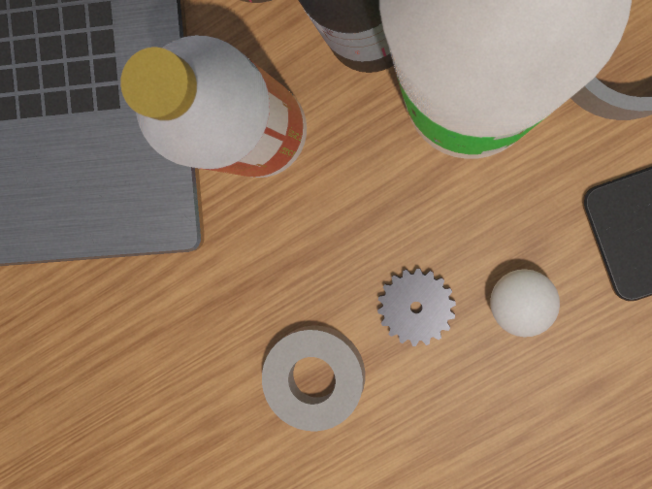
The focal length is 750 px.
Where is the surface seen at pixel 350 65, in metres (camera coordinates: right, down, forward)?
(0.016, -0.117, 0.491)

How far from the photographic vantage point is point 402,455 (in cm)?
51.4

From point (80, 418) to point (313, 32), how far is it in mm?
320

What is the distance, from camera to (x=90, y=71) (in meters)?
0.520

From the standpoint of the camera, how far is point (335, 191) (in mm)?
512

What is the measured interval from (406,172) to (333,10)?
0.166m

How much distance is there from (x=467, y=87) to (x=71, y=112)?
1.149ft

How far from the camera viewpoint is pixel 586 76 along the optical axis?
0.259 m

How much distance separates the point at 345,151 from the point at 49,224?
0.213 m

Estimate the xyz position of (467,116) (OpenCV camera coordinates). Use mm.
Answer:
(53, -48, 281)

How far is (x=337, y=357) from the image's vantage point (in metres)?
0.498

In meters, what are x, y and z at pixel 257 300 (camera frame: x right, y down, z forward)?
(-0.047, 0.039, 0.523)

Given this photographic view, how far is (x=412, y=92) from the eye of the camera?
1.015ft

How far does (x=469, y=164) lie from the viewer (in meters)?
0.498

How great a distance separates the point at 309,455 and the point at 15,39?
0.355 meters

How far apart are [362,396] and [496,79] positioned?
1.025ft

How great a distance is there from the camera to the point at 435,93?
26.9 centimetres

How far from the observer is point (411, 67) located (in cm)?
26.7
